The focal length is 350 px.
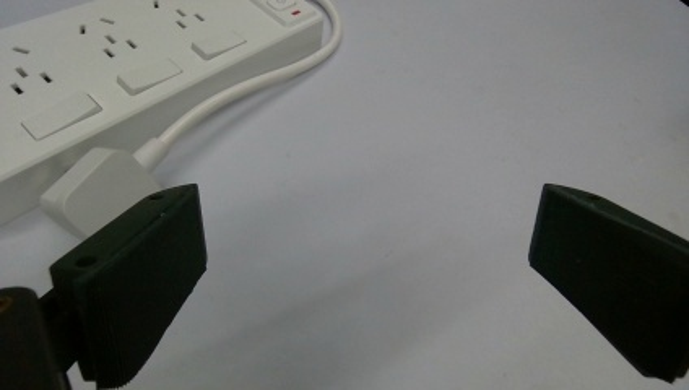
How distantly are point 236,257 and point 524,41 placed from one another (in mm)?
307

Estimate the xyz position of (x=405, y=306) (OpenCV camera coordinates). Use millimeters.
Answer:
(30, 54, 172)

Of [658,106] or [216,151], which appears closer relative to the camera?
[216,151]

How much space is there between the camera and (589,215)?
0.078m

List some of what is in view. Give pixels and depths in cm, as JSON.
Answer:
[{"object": "power strip", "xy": [122, 65], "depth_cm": 18.1}, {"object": "white plug", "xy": [93, 190], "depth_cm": 13.7}]

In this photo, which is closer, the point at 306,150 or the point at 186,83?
the point at 186,83

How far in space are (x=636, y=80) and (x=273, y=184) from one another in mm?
346

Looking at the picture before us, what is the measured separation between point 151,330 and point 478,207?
0.608ft

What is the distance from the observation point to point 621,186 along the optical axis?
9.69 inches

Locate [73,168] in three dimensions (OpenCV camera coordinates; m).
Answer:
(-0.110, -0.011, 0.142)

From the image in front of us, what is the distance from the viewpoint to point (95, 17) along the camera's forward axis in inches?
7.67

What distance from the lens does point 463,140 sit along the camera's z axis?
0.237m

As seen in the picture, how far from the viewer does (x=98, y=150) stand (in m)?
0.147

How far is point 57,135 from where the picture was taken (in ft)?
0.508

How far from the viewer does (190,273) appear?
0.084m

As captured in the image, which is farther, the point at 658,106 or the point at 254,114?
the point at 658,106

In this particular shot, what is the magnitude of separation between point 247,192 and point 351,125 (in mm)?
79

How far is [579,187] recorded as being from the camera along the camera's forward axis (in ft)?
0.778
